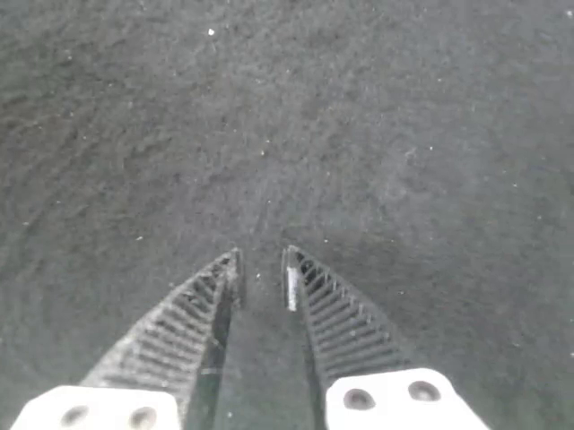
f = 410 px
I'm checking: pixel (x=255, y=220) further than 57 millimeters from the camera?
Yes

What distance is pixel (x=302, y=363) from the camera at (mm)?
140 millimeters

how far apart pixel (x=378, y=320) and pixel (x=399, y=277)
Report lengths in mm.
47 millimeters

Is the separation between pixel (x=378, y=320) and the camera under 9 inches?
Yes

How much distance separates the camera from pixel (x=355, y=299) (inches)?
4.1 inches

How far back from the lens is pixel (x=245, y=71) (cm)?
13.9 centimeters

